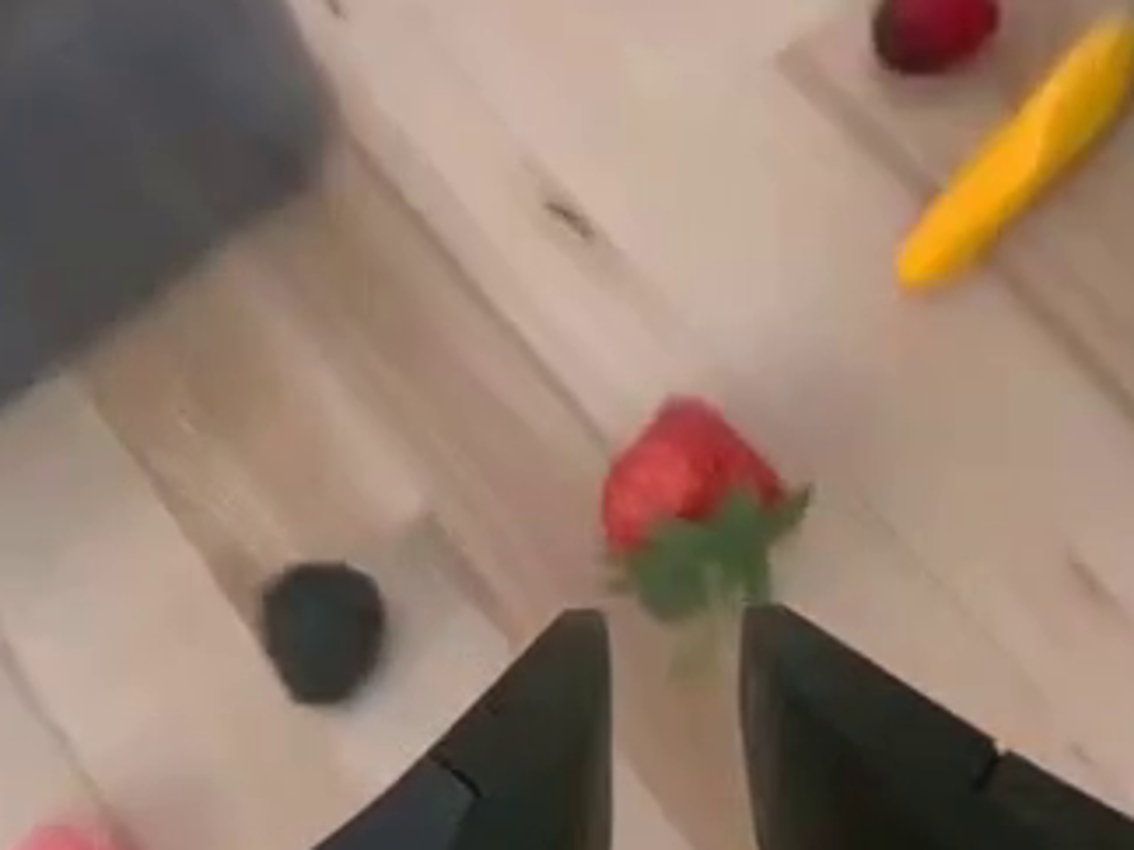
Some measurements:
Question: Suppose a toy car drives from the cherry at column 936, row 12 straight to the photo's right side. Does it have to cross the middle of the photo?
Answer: no

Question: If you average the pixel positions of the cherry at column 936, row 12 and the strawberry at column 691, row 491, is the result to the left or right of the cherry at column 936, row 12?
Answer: left

